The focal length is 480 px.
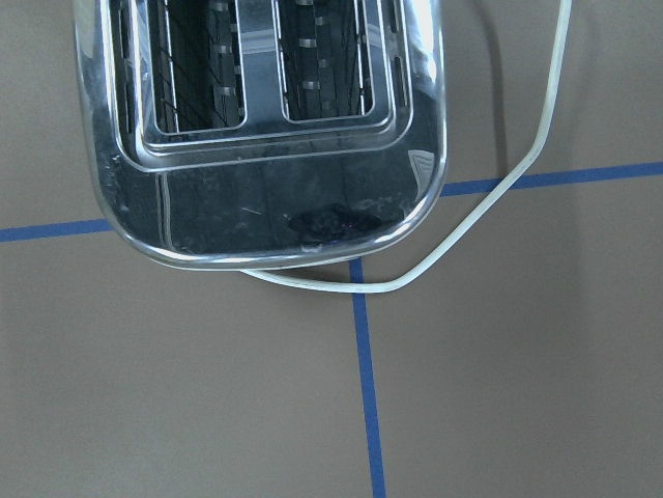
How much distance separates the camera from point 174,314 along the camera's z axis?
380mm

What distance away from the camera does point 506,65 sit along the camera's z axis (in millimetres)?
383

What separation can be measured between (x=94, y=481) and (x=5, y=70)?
338 mm

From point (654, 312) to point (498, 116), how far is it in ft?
0.642

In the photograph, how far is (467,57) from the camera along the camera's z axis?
1.258 ft

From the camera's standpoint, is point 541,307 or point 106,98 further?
point 541,307

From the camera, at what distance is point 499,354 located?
375mm

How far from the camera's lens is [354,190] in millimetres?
197

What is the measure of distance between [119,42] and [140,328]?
0.781 feet

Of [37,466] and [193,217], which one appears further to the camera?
[37,466]

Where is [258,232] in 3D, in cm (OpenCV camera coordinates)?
(-3.0, -0.7, 19.8)

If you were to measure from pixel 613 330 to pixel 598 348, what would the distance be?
1.8 centimetres

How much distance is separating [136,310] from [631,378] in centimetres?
39.2

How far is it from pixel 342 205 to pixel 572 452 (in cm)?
30.7

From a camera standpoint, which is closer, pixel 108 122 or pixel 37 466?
pixel 108 122

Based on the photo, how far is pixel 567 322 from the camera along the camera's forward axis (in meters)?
0.376

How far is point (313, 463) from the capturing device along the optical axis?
374 mm

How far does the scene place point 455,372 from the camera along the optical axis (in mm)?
375

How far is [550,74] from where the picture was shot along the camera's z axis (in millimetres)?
372

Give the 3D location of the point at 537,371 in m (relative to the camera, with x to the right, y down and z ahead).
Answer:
(0.160, 0.094, 0.375)

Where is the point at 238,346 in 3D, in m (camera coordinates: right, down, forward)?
(-0.073, 0.075, 0.378)
